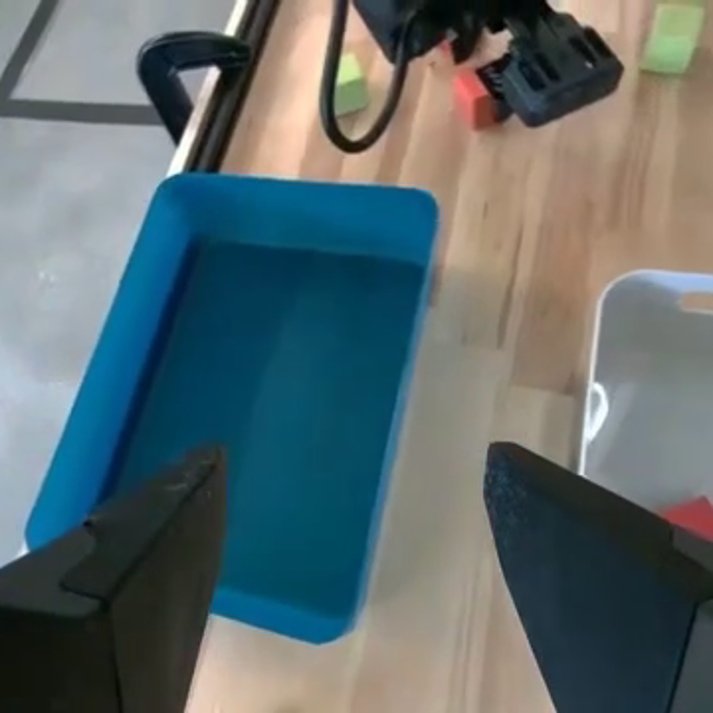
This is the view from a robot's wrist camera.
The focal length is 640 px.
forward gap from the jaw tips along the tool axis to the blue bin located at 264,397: 29 cm
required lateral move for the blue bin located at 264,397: left
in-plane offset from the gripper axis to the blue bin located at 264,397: left 4 cm; down 11 cm
